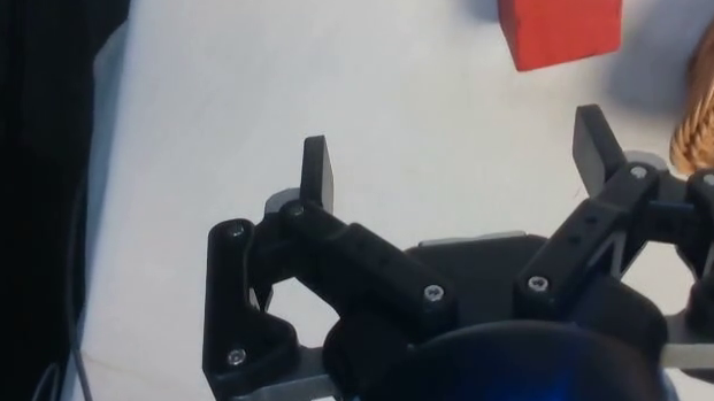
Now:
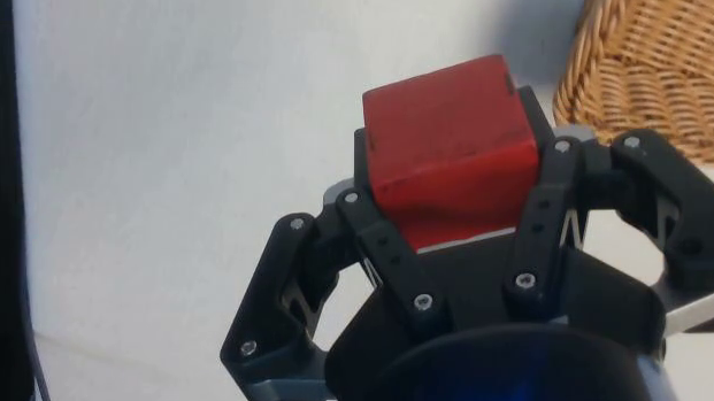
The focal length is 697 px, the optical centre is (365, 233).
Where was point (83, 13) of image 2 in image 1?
[202, 11]
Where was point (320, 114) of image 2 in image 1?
[415, 129]
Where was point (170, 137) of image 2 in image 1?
[263, 139]
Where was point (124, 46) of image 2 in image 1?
[236, 47]
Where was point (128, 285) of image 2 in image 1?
[191, 279]
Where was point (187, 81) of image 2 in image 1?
[292, 86]
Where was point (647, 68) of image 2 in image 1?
out of view
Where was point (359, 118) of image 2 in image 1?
[453, 137]
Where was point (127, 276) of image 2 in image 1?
[192, 270]
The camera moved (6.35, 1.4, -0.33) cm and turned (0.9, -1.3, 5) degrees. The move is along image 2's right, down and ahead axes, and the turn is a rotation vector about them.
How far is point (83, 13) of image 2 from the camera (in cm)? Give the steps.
Match in image 1: (202, 11)
Lens distortion: small
With the camera's turn undone = (202, 11) rotated by (-0.9, 1.3, -5) degrees = (201, 38)
Disparity in x = 201 − 83 = 118 px
Pixels from centre = 201 − 365 = -164 px
Depth = (focal length × move right − pixels from centre × move ahead) ÷ disparity = (697 × 6.35 − (-164) × (-0.33)) ÷ 118 = (4425.95 − 54.12) ÷ 118 = 4371.83 ÷ 118 = 37.0 cm
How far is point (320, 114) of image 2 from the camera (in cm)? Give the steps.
Match in image 1: (415, 129)
Lens distortion: small
With the camera's turn undone = (415, 129) rotated by (-0.9, 1.3, -5) degrees = (422, 135)
Disparity in x = 422 − 320 = 102 px
Pixels from centre = 422 − 365 = 57 px
Depth = (focal length × move right − pixels from centre × move ahead) ÷ disparity = (697 × 6.35 − 57 × (-0.33)) ÷ 102 = (4425.95 − (-18.81)) ÷ 102 = 4444.76 ÷ 102 = 43.6 cm
